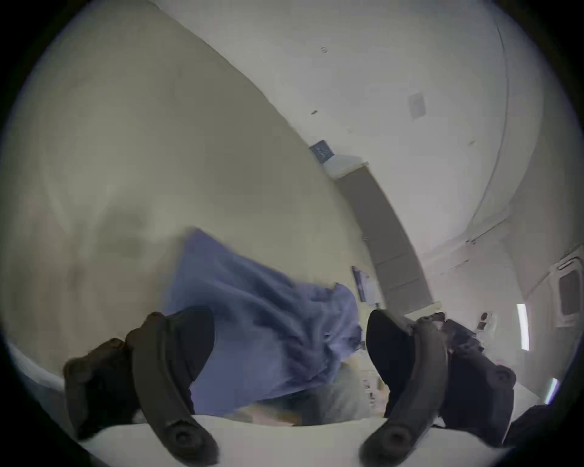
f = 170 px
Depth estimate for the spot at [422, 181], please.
The range from the camera to the spot at [422, 181] is 154.5 cm.
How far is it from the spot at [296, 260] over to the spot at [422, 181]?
The actual distance between the spot at [296, 260] and the spot at [422, 181] is close to 204.4 cm.
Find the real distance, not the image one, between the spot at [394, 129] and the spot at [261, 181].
As the crow flies, the spot at [394, 129] to the spot at [261, 181] is 137.7 cm.
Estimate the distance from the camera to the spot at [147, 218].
From where the picture was taken, the spot at [147, 218] is about 11.2 cm away.
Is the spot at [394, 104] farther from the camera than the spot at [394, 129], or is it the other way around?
Of the spot at [394, 104] and the spot at [394, 129], the one farther from the camera is the spot at [394, 129].
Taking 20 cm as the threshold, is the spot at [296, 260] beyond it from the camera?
yep
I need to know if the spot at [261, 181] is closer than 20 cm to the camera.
nope
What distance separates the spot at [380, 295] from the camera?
The range from the camera to the spot at [380, 295] is 80.2 cm.
